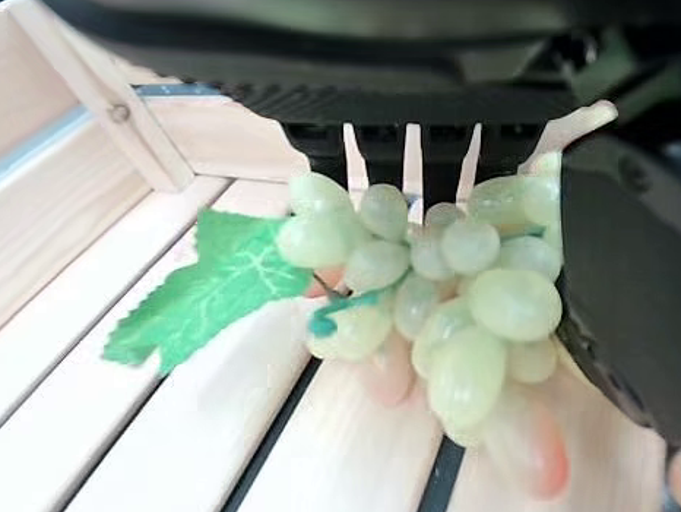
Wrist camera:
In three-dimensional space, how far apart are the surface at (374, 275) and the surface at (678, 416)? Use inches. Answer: 3.2
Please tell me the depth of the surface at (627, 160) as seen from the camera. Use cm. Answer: 5.9
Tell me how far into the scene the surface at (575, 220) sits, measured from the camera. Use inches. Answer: 3.1
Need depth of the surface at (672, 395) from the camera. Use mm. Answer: 78
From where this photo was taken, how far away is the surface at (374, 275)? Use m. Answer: 0.134
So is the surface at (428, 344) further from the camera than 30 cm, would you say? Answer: No.
